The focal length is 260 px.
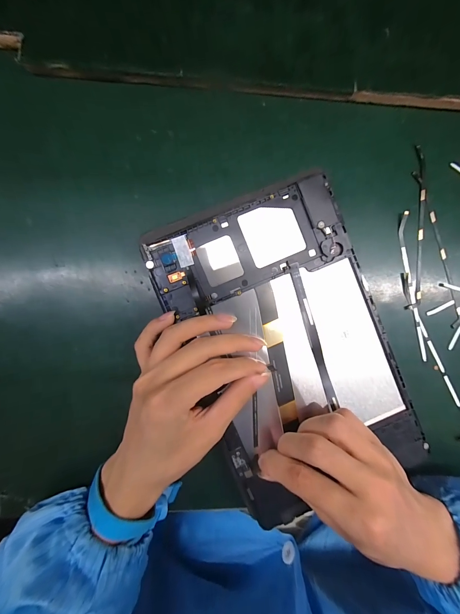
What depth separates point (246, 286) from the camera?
0.633ft

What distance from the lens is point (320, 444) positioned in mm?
159

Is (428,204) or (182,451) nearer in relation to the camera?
(182,451)

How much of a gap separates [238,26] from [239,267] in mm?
189

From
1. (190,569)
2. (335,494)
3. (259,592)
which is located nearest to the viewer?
(335,494)

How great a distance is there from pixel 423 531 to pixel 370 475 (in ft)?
0.224

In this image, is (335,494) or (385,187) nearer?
(335,494)

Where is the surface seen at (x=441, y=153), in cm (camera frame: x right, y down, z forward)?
(18.6, -13.5, 22.5)

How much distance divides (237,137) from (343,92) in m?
0.093

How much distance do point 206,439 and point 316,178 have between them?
202 millimetres

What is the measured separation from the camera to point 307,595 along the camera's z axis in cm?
23.6

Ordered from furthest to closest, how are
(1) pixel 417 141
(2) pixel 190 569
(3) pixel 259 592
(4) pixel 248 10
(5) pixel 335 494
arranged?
1. (2) pixel 190 569
2. (3) pixel 259 592
3. (1) pixel 417 141
4. (4) pixel 248 10
5. (5) pixel 335 494

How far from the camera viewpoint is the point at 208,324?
0.180 m

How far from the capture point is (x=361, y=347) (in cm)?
20.2

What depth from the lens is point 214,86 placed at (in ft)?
0.661

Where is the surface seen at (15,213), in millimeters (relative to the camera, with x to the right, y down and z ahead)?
(-170, -74, 202)

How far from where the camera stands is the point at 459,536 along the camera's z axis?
180 mm

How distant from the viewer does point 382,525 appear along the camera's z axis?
141mm

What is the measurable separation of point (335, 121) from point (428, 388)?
0.816ft

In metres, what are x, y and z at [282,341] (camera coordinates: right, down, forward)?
(0.041, 0.026, 0.198)

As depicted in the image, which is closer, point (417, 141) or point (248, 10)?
point (248, 10)

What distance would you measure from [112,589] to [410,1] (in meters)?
0.496

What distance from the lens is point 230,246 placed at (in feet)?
0.627
